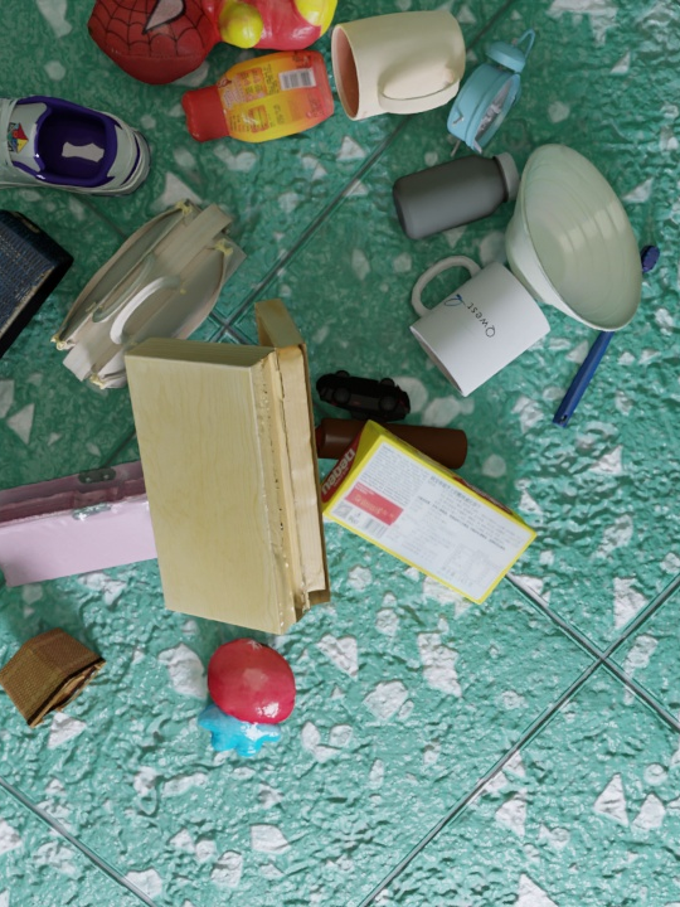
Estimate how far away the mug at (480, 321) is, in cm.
107.3
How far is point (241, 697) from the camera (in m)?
1.107
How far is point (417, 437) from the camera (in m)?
1.072
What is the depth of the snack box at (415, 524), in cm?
108.1
